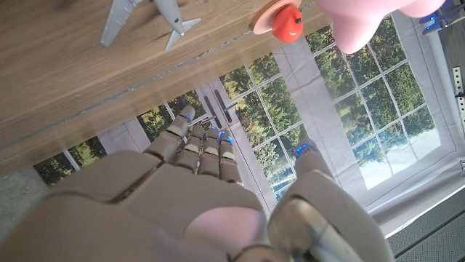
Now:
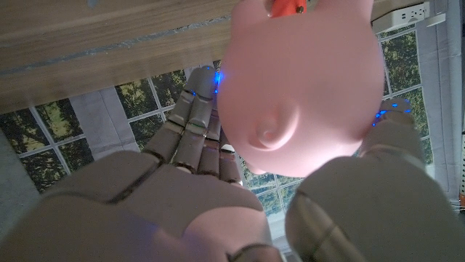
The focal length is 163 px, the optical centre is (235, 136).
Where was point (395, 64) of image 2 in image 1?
[380, 46]
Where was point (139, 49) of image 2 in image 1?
[166, 78]
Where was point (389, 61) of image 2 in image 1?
[374, 45]
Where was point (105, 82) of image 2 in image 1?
[128, 115]
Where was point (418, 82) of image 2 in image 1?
[404, 58]
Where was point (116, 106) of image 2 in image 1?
[140, 134]
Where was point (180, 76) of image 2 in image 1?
[193, 95]
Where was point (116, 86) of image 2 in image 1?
[138, 117]
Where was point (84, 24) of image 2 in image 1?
[136, 65]
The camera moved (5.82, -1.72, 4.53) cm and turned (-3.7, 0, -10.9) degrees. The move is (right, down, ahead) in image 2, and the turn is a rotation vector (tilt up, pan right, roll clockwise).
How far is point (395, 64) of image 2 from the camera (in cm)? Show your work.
Match in image 1: (380, 46)
Lens distortion: small, but non-square pixels can throw off triangulation
Depth by eye ≈ 61.2 cm
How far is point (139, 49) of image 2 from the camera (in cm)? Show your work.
Match in image 1: (166, 78)
Lens distortion: small, but non-square pixels can throw off triangulation
Depth by eye ≈ 31.6 cm
